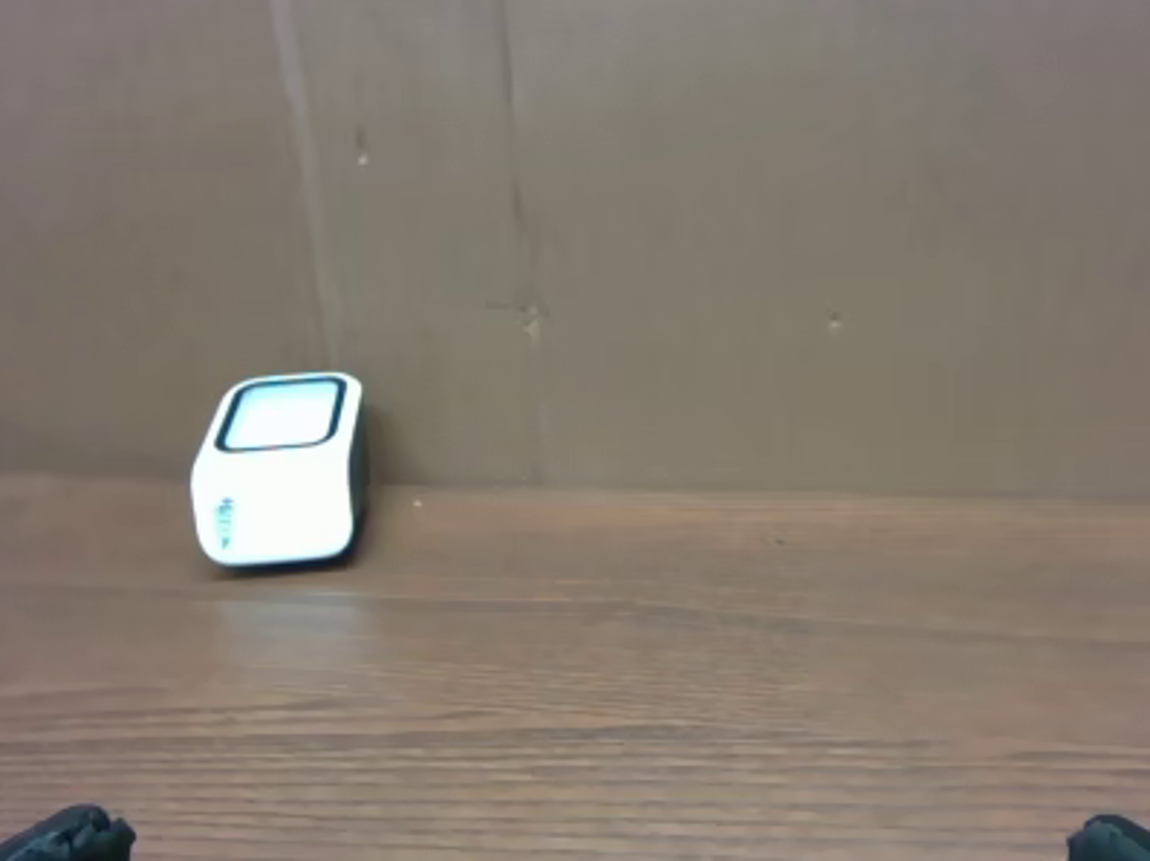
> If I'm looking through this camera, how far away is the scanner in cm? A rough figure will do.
Around 53 cm
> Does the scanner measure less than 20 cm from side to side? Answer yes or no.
Yes
